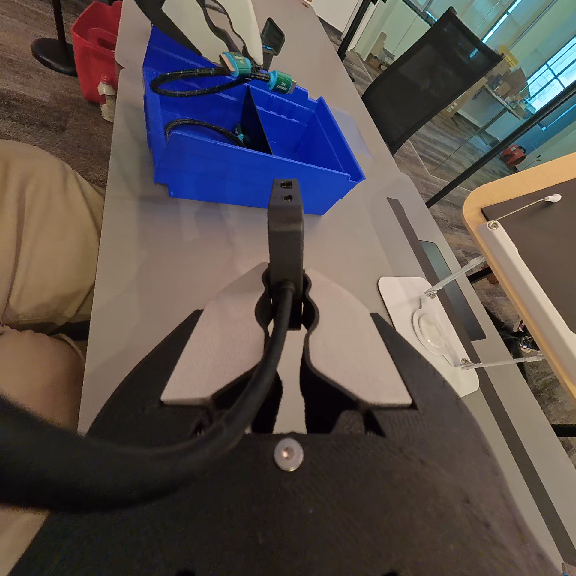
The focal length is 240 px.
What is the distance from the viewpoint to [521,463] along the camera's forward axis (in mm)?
398

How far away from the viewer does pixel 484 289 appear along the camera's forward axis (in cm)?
224.9

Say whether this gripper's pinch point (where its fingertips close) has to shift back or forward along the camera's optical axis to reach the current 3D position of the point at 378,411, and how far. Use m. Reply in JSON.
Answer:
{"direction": "back", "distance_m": 0.082}

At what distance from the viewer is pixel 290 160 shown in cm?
30.9

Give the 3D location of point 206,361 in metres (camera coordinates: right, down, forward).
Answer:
(-0.025, 0.022, 0.073)

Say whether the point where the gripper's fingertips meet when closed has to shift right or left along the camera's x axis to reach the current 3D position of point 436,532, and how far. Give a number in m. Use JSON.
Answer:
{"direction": "right", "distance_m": 0.024}

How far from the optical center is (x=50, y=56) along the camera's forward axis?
1174 mm

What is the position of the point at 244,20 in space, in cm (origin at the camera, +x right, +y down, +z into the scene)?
(-4.0, -24.6, 22.2)

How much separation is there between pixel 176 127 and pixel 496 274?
0.52 m

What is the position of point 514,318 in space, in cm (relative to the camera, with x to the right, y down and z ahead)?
(211.4, 28.2, 225.7)

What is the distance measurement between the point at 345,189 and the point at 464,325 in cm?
38.8

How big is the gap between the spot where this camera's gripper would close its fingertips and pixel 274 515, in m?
0.11

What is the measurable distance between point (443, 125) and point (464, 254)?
146.17 inches

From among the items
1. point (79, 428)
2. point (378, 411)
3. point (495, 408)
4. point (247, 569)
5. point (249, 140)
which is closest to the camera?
point (247, 569)

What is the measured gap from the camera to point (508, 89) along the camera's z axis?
4.58 m

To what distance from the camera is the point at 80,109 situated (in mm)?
1155

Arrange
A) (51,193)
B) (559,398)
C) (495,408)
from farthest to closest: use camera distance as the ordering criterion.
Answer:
(559,398) → (495,408) → (51,193)

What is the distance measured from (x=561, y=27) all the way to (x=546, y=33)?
17.8 centimetres

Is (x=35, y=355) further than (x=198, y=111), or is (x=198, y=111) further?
(x=198, y=111)

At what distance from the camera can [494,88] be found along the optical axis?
4.56 m

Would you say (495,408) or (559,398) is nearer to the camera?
(495,408)

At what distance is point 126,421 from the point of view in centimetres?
5.8

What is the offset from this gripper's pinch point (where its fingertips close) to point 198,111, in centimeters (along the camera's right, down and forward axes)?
(-15.2, -28.8, 26.5)

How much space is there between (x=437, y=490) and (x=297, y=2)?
1768mm

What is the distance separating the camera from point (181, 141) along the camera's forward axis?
0.829 ft

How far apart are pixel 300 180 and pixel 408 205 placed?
0.45m

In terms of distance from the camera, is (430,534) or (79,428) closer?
(430,534)
